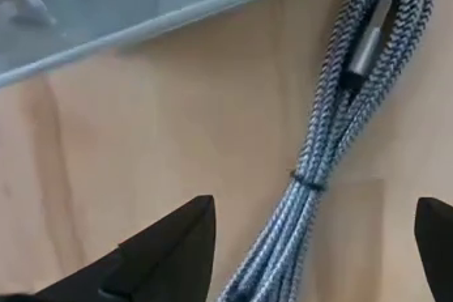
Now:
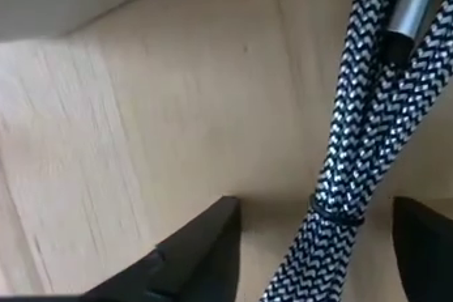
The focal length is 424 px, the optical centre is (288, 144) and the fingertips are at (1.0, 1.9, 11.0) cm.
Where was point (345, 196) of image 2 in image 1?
[317, 171]
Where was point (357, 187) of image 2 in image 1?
[325, 165]
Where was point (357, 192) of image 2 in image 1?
[325, 169]
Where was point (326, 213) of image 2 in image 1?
[304, 182]
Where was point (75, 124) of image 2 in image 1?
[122, 116]
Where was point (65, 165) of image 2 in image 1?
[111, 143]
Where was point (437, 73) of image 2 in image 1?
[375, 97]
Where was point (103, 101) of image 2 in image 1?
[145, 100]
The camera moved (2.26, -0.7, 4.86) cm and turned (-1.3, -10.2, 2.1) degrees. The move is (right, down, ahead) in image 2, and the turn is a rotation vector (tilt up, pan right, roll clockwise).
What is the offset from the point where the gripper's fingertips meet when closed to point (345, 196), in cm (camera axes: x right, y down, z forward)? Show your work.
Match in image 1: (317, 171)
Lens distortion: small
Corrected for the turn = (317, 171) rotated by (1.3, 10.2, -2.1) degrees = (395, 159)
Parallax in x = 395 - 345 = 50 px
Pixels from centre = 395 - 288 = 107 px
Depth = (focal length × move right - pixels from centre × move ahead) / parallax = (424 × 2.26 - 107 × 4.86) / 50 = (958.24 - 520.02) / 50 = 438.22 / 50 = 8.8 cm
Right of the camera = (x - centre x) × depth / focal length = (345 - 288) × 8.8 / 424 = 1.2 cm
Down from the camera = (y - centre y) × depth / focal length = (196 - 144) × 8.8 / 424 = 1.1 cm
Offset = (right, down, depth) - fingertips = (1.2, 1.1, 8.8) - (1.0, 1.9, 11.0) = (0.2, -0.8, -2.2) cm
Between the fingers? maybe
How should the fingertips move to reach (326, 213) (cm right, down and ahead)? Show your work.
Match in image 1: (304, 182)
Lens distortion: small
Corrected for the turn = (304, 182) rotated by (1.3, 10.2, -2.1) degrees = (382, 171)
Parallax in x = 382 - 326 = 56 px
Pixels from centre = 382 - 288 = 94 px
Depth = (focal length × move right - pixels from centre × move ahead) / parallax = (424 × 2.26 - 94 × 4.86) / 56 = (958.24 - 456.84) / 56 = 501.4 / 56 = 9.0 cm
Right of the camera = (x - centre x) × depth / focal length = (326 - 288) × 9.0 / 424 = 0.8 cm
Down from the camera = (y - centre y) × depth / focal length = (213 - 144) × 9.0 / 424 = 1.5 cm
Offset = (right, down, depth) - fingertips = (0.8, 1.5, 9.0) - (1.0, 1.9, 11.0) = (-0.2, -0.4, -2.0) cm
Between the fingers? maybe
